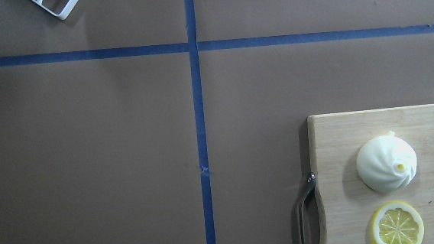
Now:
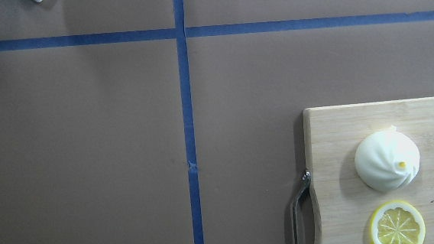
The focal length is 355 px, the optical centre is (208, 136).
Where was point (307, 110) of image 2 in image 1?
[311, 117]
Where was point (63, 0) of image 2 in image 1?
[84, 17]
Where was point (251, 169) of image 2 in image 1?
[260, 173]
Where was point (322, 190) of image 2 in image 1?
[326, 191]
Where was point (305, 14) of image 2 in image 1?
[307, 29]
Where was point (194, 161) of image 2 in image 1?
[206, 165]
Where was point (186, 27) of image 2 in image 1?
[198, 41]
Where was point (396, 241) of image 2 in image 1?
[396, 239]
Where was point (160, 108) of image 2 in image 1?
[174, 116]
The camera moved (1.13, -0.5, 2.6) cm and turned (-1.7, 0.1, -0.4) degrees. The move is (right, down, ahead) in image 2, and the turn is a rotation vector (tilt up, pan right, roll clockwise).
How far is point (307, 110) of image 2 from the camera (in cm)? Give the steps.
Match in image 1: (311, 117)
Lens distortion: small
Corrected for the turn = (311, 117) rotated by (1.7, -0.1, 0.4) degrees = (311, 107)
Parallax in x = 311 - 307 = 4 px, too small to triangulate
Depth ≈ 35.6 cm
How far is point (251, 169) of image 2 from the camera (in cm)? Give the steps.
Match in image 1: (260, 173)
Lens distortion: small
Corrected for the turn = (260, 173) rotated by (1.7, -0.1, 0.4) degrees = (259, 163)
Parallax in x = 259 - 251 = 8 px, too small to triangulate
Depth ≈ 36.6 cm
